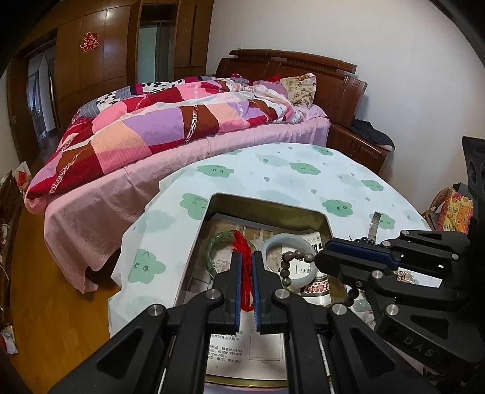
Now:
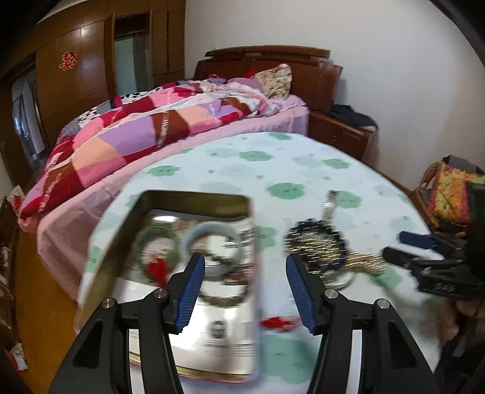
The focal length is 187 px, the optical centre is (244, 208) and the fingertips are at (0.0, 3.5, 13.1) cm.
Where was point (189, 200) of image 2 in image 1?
[255, 208]
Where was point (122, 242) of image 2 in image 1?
[195, 249]
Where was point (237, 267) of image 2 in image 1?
[314, 280]
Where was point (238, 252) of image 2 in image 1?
[314, 265]
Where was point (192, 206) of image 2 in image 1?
[259, 215]
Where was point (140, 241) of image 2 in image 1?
[210, 249]
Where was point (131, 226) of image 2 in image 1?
[201, 232]
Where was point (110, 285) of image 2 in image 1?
[179, 300]
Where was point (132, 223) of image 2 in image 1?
[203, 229]
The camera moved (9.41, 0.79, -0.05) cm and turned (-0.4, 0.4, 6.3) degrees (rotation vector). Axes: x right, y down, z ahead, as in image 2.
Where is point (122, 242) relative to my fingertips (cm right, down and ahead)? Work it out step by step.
In image 1: (195, 249)
Lens distortion: too large to triangulate
Depth ≈ 17.7 cm
Right of the camera ≈ -13.9 cm
Down from the camera ≈ 3.8 cm
Offset = (right, down, depth) - fingertips = (-13.9, 3.8, 17.7) - (0.0, 3.5, 13.1) = (-13.9, 0.3, 4.6) cm
Between the fingers? no
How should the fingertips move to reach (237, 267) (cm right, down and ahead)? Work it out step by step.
In image 1: (314, 280)
Lens distortion: too large to triangulate
Depth ≈ 20.1 cm
Right of the camera ≈ -0.8 cm
Down from the camera ≈ 6.5 cm
Offset = (right, down, depth) - fingertips = (-0.8, 6.5, 20.1) - (0.0, 3.5, 13.1) = (-0.8, 3.0, 7.0) cm
Between the fingers? no
